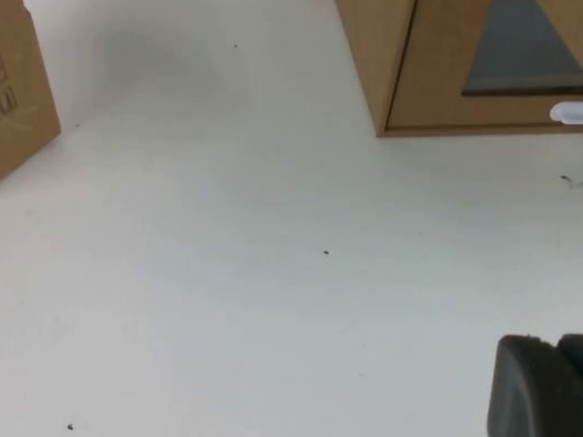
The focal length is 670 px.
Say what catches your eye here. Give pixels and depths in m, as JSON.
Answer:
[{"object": "box", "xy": [386, 47], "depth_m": 0.428}]

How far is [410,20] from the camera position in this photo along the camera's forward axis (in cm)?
39.5

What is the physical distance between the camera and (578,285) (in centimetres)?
36.8

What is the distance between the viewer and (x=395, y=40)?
0.410 metres

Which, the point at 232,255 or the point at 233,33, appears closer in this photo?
the point at 232,255

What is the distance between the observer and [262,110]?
18.80 inches

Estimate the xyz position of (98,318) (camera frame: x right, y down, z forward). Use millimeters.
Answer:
(-100, 52, 347)

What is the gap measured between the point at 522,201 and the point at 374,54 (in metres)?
0.138

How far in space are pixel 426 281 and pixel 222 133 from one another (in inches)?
6.96

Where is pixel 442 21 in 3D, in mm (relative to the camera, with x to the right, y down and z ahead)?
(88, -114, 397)

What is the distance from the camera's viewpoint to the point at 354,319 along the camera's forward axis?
1.145 ft

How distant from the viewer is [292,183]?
424 millimetres

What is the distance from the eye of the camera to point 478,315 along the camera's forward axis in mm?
353

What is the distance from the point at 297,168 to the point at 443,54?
0.369 feet

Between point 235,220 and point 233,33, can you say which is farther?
point 233,33

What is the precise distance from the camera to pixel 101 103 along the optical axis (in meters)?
0.481

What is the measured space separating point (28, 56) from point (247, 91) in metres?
0.157
